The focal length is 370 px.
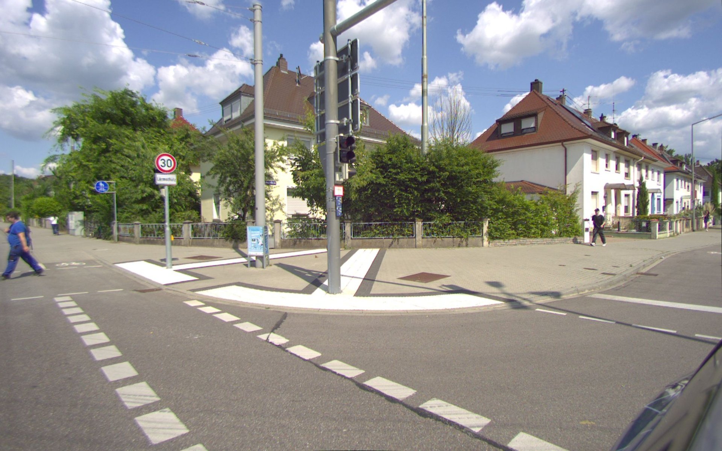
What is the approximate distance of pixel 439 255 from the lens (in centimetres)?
1369

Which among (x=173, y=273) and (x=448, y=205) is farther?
(x=448, y=205)

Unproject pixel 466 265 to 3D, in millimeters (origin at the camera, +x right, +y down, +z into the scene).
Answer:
(3323, 1279, 11201)

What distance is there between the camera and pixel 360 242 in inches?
646

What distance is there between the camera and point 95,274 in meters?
10.5

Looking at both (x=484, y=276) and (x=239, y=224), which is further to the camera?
(x=239, y=224)

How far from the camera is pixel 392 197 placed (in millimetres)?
16130

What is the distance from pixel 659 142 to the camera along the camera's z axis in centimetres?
5895

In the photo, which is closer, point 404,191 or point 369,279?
point 369,279

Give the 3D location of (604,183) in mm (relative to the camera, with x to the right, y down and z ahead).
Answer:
(17899, -2641, 26901)

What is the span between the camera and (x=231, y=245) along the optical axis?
1702 centimetres

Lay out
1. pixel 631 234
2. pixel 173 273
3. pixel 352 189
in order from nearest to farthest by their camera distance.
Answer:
1. pixel 173 273
2. pixel 352 189
3. pixel 631 234

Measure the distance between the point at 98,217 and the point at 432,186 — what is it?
20.7m

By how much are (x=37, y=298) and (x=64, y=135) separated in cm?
2391

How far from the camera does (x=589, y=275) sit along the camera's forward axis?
31.4ft

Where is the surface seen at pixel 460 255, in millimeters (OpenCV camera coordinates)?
(3786, 1203, 13554)

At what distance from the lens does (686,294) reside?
7.74 meters

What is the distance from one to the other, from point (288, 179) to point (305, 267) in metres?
10.2

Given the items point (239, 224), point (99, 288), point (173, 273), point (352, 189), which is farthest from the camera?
point (239, 224)

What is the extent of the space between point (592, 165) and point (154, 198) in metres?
27.2

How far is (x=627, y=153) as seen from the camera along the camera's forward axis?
100 ft

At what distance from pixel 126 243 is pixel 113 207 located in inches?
152

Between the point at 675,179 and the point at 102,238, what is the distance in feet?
193
